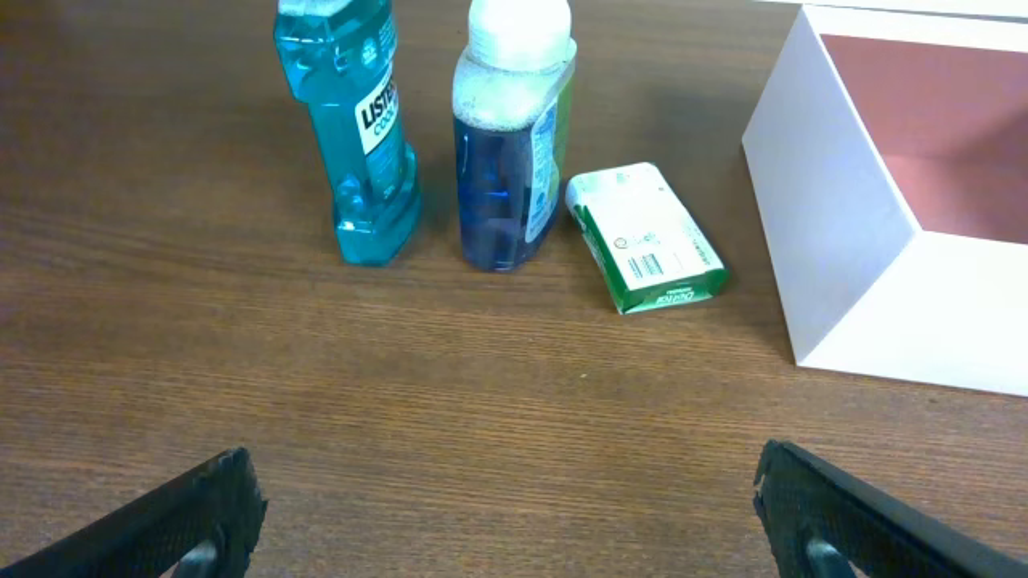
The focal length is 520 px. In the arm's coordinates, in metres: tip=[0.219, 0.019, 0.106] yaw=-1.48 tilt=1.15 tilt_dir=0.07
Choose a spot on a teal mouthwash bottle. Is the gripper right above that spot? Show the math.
Teal mouthwash bottle: pixel (333, 32)
Going straight down, the gripper lands: below the image
Offset right in the image ≈ -0.067 m
Offset up in the image ≈ 0.158 m
Image right, in the arm's axes = (cos(yaw), sin(yaw)) = (cos(-1.48), sin(-1.48)) = (0.091, -0.996)
Image up, in the arm's axes = (-sin(yaw), cos(yaw)) = (0.996, 0.091)
Move = offset right × image right + offset up × image up = -0.067 × (0.091, -0.996) + 0.158 × (0.996, 0.091) = (0.151, 0.081) m
Target = tip + move = (0.219, 0.019) + (0.151, 0.081) = (0.370, 0.100) m
Length of the move = √(0.151² + 0.081²) = 0.171 m
Lined up (within 0.02 m)? 0.171 ≥ 0.02, so no
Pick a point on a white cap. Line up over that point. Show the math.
White cap: pixel (519, 29)
Going straight down, the gripper lands: below the image
Offset right in the image ≈ 0.001 m
Offset up in the image ≈ 0.174 m
Image right, in the arm's axes = (cos(yaw), sin(yaw)) = (cos(-1.48), sin(-1.48)) = (0.091, -0.996)
Image up, in the arm's axes = (-sin(yaw), cos(yaw)) = (0.996, 0.091)
Move = offset right × image right + offset up × image up = 0.001 × (0.091, -0.996) + 0.174 × (0.996, 0.091) = (0.173, 0.015) m
Target = tip + move = (0.219, 0.019) + (0.173, 0.015) = (0.392, 0.034) m
Length of the move = √(0.173² + 0.015²) = 0.174 m
Lined up before the move (within 0.02 m)? 0.174 ≥ 0.02, so no
